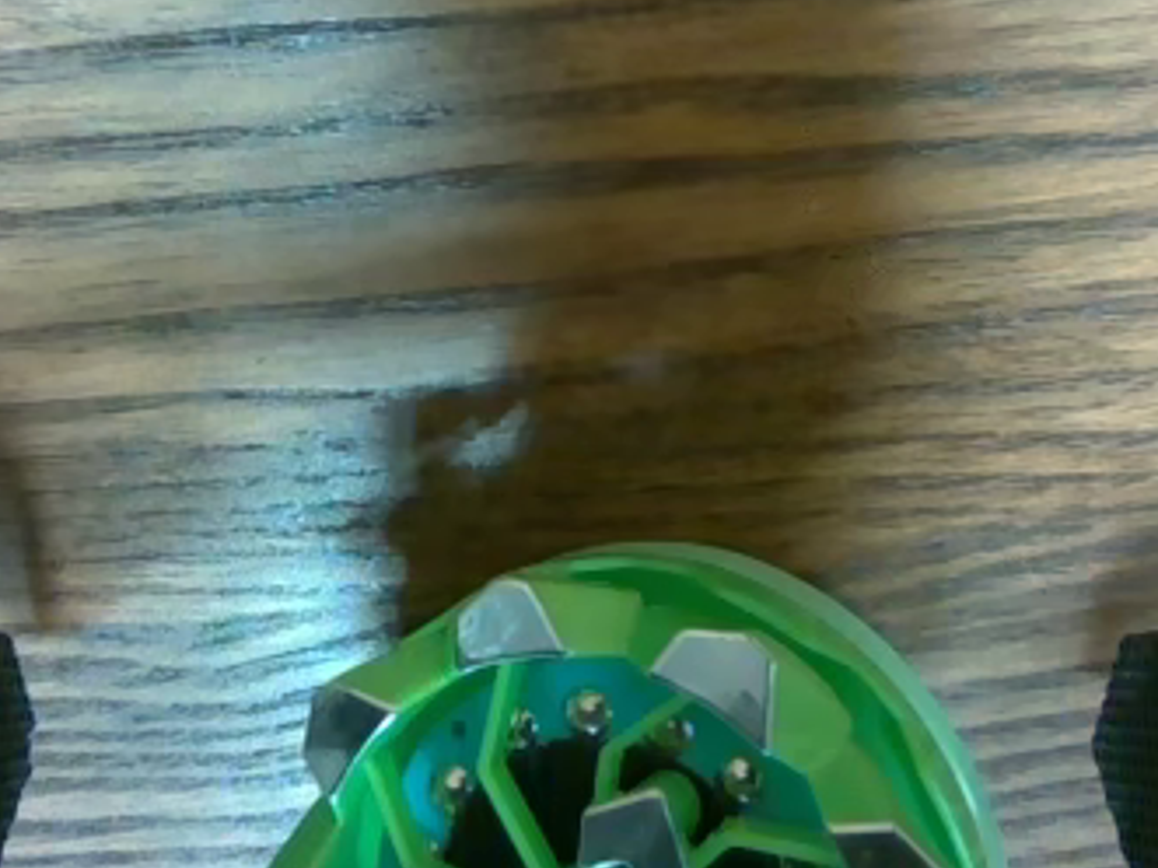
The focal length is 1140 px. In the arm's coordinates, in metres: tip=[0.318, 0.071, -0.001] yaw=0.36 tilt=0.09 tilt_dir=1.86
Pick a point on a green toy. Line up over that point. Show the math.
Green toy: at (645, 740)
Going straight down, the gripper lands at: (544, 699)
Gap right in the picture ≈ 0.006 m
Gap up in the picture ≈ 0.011 m (measured in the arm's xy plane; from this camera angle, the point appears below the landing spot)
Picture right, in the arm's axes = (cos(yaw), sin(yaw)) = (cos(0.36), sin(0.36)) = (0.936, 0.352)
Picture up, in the arm's axes = (-sin(yaw), cos(yaw)) = (-0.352, 0.936)
Move = gap right · picture right + gap up · picture up = 0.006 · (0.936, 0.352) + 0.011 · (-0.352, 0.936) = (0.002, 0.012) m
Goal = tip + move = (0.318, 0.071) + (0.002, 0.012) = (0.320, 0.083) m
Distance to move = √(0.002² + 0.012²) = 0.012 m
Lined up before moving (within 0.02 m)? 0.012 < 0.02, so yes
